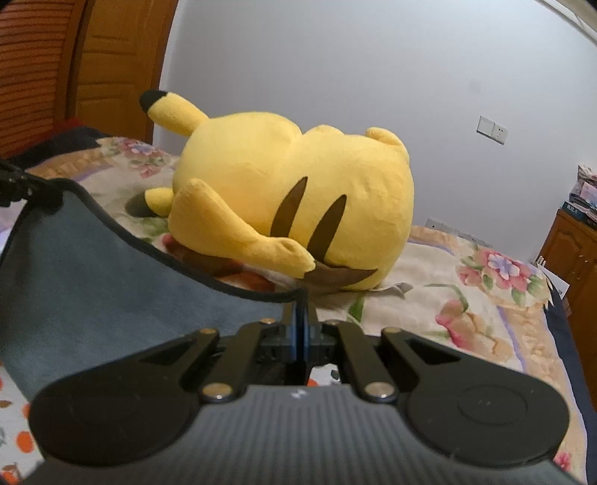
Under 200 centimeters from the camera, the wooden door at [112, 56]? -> yep
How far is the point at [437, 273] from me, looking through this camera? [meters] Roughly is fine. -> 0.52 meters
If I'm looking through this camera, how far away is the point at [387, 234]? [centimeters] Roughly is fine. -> 34 centimeters
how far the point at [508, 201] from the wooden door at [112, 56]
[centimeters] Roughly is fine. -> 230 centimeters
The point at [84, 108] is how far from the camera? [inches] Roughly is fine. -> 39 inches
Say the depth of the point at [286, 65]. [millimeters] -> 1243 millimeters
